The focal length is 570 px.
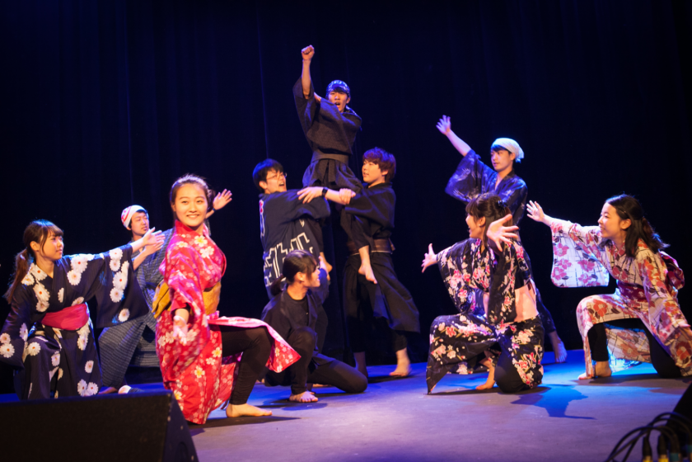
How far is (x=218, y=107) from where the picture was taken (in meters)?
4.59

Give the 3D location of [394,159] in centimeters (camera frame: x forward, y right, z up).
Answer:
(390, 33, 48)

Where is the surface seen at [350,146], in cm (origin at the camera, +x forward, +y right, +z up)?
(389, 3, 57)

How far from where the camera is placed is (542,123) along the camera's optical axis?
15.3 ft

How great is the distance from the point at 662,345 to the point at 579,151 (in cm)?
210

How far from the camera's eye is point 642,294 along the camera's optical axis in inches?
123

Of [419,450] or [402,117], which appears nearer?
[419,450]

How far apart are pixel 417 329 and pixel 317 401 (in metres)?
0.95

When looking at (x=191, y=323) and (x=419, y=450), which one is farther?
(x=191, y=323)

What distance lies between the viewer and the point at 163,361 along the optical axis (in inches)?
91.7

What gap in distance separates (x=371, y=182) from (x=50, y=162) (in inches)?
99.1

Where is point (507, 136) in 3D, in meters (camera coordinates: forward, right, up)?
(4.65, 1.31, 0.77)

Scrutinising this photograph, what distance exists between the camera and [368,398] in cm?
290

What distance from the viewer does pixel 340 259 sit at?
4.57 m

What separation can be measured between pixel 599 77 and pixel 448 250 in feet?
7.87

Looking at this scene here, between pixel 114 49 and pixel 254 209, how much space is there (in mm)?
1695

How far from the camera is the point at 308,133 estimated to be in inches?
151

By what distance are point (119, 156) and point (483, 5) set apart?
10.4ft

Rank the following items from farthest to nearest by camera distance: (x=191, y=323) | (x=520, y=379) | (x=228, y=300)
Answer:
(x=228, y=300), (x=520, y=379), (x=191, y=323)

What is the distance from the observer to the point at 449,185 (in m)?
4.18

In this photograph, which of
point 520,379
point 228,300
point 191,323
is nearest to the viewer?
point 191,323

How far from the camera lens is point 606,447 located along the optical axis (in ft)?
5.56

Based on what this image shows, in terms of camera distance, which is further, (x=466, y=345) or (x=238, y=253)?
(x=238, y=253)
